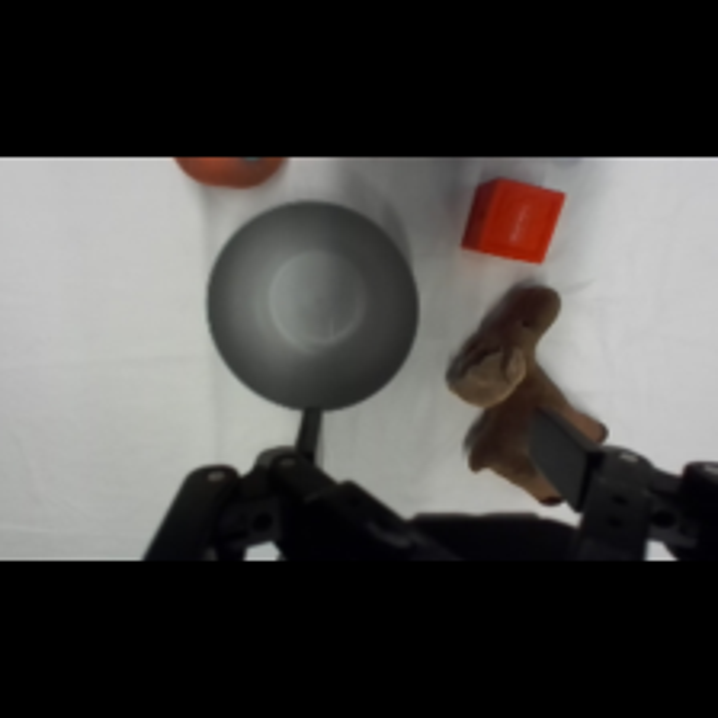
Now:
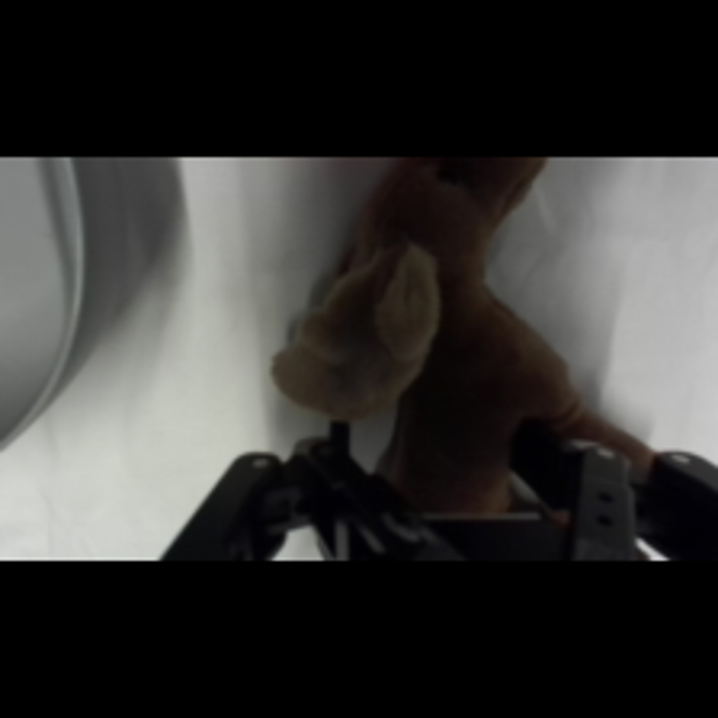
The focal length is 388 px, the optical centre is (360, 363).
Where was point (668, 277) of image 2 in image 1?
[590, 350]
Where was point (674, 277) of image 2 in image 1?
[593, 350]
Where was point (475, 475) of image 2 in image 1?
[510, 420]
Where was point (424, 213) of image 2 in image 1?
[501, 326]
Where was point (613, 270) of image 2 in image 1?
[569, 346]
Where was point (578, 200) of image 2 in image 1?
[556, 319]
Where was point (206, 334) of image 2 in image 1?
hidden
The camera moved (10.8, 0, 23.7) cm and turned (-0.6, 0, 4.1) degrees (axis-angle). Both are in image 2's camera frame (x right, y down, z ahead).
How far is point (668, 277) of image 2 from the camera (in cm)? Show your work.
In image 1: (590, 350)
Lens distortion: small
With the camera's turn undone = (590, 350) rotated by (0.6, 0, -4.1) degrees = (588, 330)
Shift in x = 588 − 668 = -80 px
Pixels from centre = 588 − 360 = 228 px
Depth = (focal length × move right − pixels from centre × move ahead) ÷ shift = (388 × 10.8 − 228 × 23.7) ÷ (-80) = (4190.4 − 5403.6) ÷ (-80) = -1213.2 ÷ (-80) = 15.2 cm
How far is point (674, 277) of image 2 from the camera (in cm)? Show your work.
In image 1: (593, 350)
Lens distortion: small
With the camera's turn undone = (593, 350) rotated by (0.6, 0, -4.1) degrees = (591, 329)
Shift in x = 591 − 674 = -83 px
Pixels from centre = 591 − 360 = 231 px
Depth = (focal length × move right − pixels from centre × move ahead) ÷ shift = (388 × 10.8 − 231 × 23.7) ÷ (-83) = (4190.4 − 5474.7) ÷ (-83) = -1284.3 ÷ (-83) = 15.5 cm
